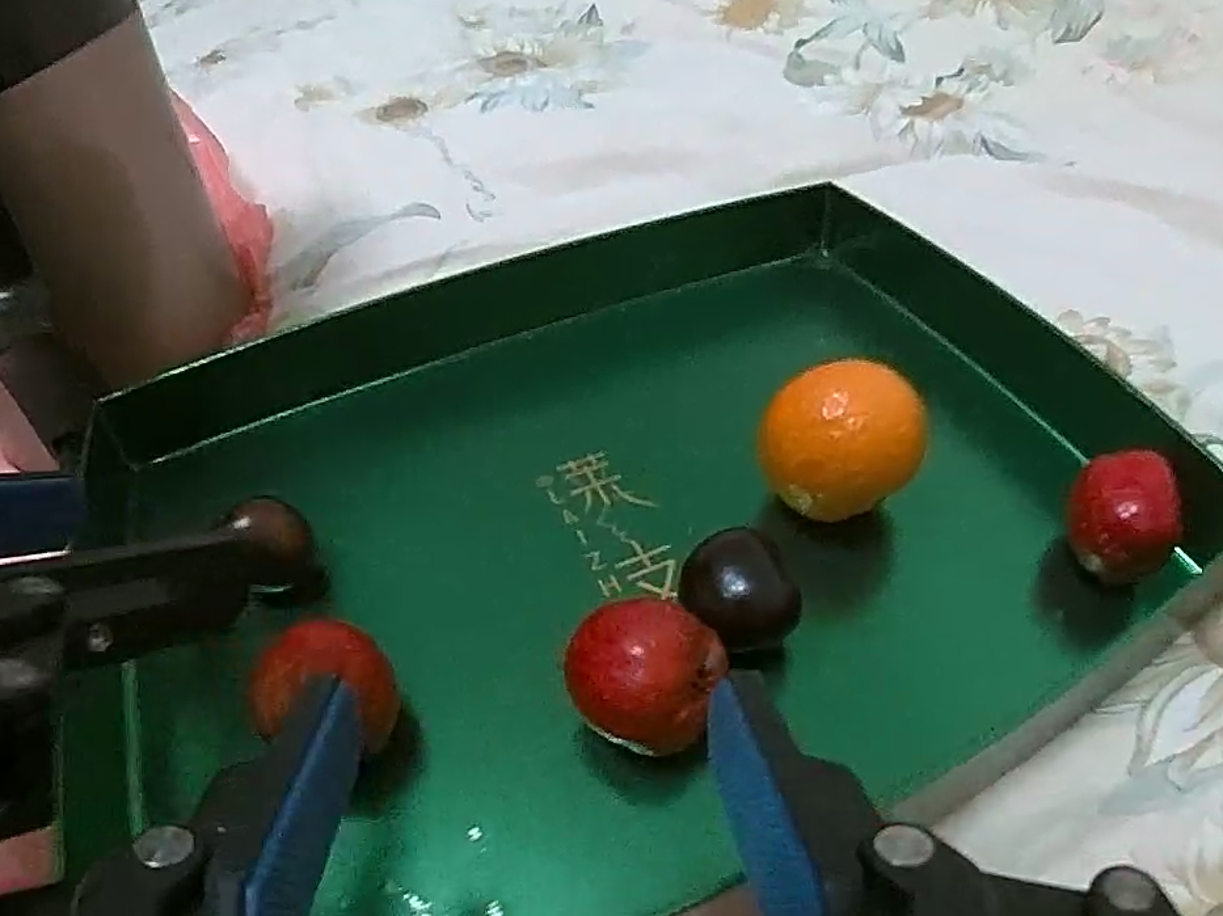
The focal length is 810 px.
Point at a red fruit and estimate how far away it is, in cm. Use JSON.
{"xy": [646, 662], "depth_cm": 15.4}
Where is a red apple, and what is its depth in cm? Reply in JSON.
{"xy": [319, 644], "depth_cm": 16.7}
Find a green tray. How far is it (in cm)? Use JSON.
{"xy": [501, 448], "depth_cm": 25.0}
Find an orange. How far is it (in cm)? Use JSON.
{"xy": [843, 437], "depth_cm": 18.4}
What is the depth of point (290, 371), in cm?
27.2
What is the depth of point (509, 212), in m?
0.350
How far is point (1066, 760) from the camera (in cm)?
14.6
